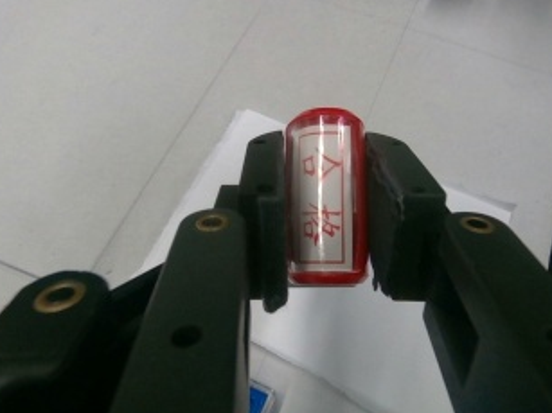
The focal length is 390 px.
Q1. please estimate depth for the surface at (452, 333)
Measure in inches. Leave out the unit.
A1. 2.9

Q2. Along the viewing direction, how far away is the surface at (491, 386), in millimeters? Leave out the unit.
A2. 57

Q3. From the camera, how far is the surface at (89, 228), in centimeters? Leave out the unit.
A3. 19.8

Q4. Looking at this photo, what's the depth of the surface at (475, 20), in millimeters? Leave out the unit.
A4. 245

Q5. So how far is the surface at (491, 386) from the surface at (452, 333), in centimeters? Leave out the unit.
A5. 1.8

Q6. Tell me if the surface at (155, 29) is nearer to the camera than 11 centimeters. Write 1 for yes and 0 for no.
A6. 0

